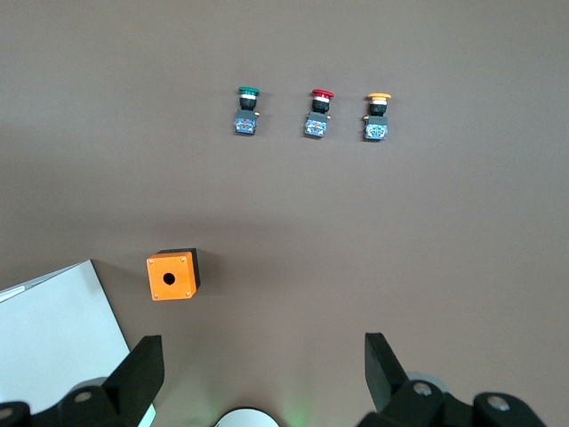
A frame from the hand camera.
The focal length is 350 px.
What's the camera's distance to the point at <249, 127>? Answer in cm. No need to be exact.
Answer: 60 centimeters
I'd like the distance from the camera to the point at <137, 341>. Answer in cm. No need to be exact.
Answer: 70 centimeters
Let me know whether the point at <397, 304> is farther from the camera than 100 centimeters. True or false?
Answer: false
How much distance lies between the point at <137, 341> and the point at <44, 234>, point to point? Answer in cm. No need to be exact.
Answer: 28 centimeters
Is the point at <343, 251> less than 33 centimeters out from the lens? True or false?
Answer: false
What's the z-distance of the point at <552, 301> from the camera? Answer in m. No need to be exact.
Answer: 0.66 meters
